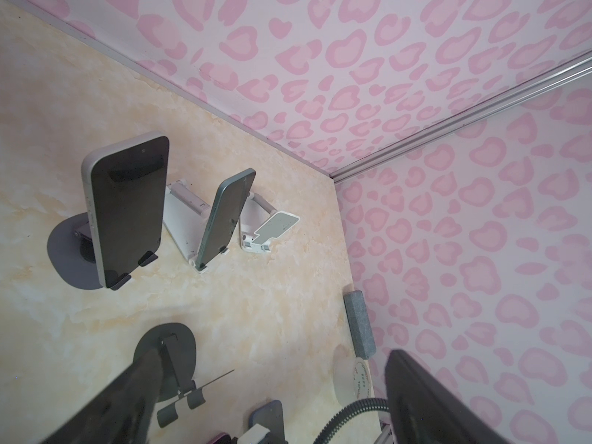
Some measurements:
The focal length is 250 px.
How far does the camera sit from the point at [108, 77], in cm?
33.1 cm.
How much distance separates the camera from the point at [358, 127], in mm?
686 mm.
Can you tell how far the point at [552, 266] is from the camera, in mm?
594 mm.
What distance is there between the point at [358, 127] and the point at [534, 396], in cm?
69.6 cm.
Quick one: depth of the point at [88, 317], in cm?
24.9 cm.
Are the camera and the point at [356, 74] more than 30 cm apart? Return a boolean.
True
